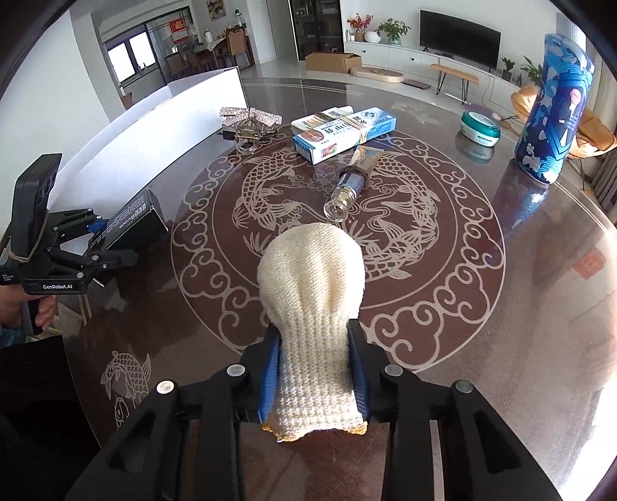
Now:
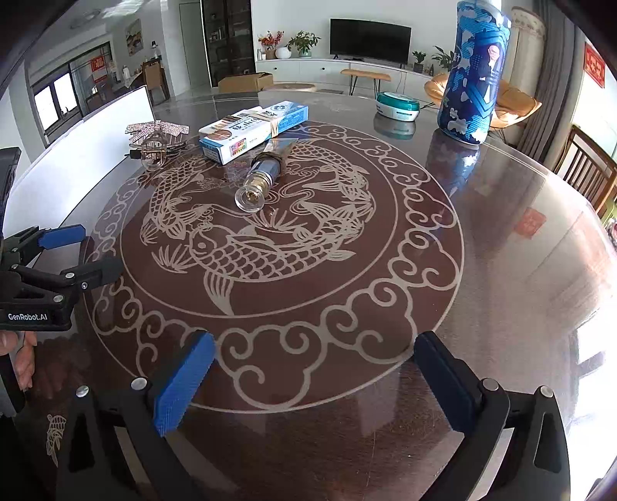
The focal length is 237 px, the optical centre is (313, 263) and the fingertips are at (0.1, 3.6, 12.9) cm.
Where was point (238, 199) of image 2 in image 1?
[326, 209]
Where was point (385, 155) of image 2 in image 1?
[458, 184]
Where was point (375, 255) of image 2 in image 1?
[426, 280]
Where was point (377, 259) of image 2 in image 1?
[427, 284]
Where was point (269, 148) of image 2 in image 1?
[357, 156]
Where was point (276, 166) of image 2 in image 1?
[361, 181]
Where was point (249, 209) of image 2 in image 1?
[334, 218]
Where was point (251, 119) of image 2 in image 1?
[342, 123]
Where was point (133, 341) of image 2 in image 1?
[218, 307]
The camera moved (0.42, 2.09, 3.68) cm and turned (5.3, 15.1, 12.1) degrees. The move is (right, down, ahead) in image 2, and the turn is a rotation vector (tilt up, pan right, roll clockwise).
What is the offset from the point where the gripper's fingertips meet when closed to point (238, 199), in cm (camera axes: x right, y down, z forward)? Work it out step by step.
Same point in image 1: (326, 209)
Lens distortion: small
With the camera's turn undone = (326, 209) rotated by (-5.3, -15.1, -12.1) degrees = (254, 236)
Parallax in y = 236 - 199 = 37 px
Pixels from centre = 236 - 263 = -27 px
Depth = (focal length * move down - pixels from centre * move ahead) / parallax = (237 * 2.09 - (-27) * 3.68) / 37 = (495.33 - (-99.36)) / 37 = 594.69 / 37 = 16.1 cm
Right of the camera: about -5.4 cm
Down from the camera: about -4.7 cm
From the fingertips = (right, down, depth) - fingertips = (-5.4, -4.7, 16.1) - (0.1, 3.6, 12.9) = (-5.5, -8.3, 3.2) cm
Between the fingers? no
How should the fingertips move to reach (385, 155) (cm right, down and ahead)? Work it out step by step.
Same point in image 1: (458, 184)
Lens distortion: too large to triangulate
Depth by eye: about 22.8 cm
Right of the camera: about 7.8 cm
Down from the camera: about -11.6 cm
From the fingertips = (right, down, depth) - fingertips = (7.8, -11.6, 22.8) - (0.1, 3.6, 12.9) = (7.7, -15.2, 9.9) cm
Between the fingers? no
